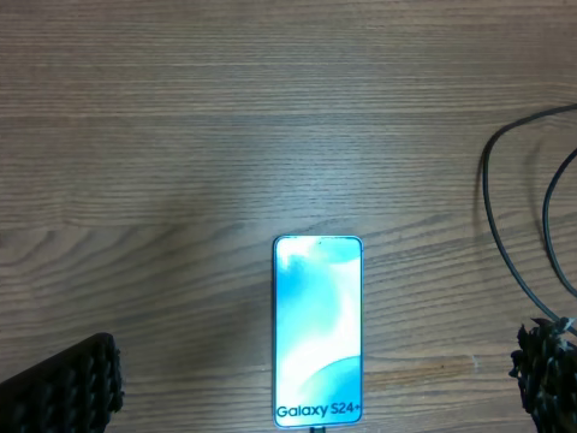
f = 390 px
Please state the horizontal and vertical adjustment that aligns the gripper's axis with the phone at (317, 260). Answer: 0.7 centimeters to the right, 10.5 centimeters down
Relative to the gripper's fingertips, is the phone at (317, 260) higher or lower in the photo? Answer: higher
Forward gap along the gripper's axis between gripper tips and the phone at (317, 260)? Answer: 20.9 centimeters
